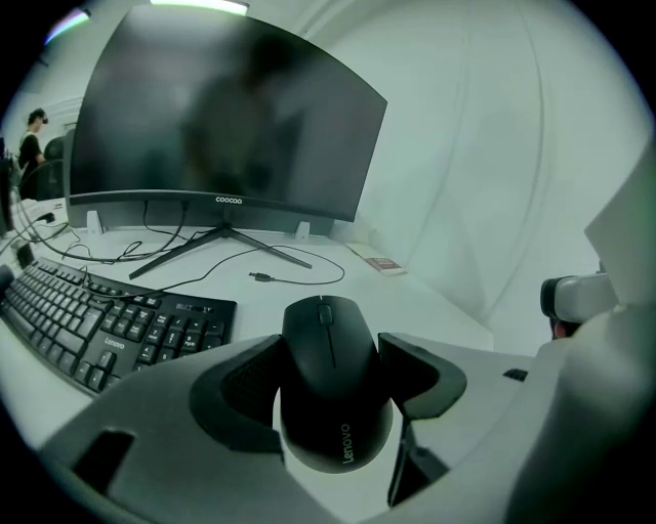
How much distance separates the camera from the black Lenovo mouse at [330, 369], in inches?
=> 3.4 in
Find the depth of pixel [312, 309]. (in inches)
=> 4.5 in
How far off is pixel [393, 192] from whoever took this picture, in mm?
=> 563 mm
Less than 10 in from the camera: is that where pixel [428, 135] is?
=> no
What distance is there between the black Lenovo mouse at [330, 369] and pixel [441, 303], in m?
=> 0.423 m
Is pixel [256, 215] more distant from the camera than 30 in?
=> no
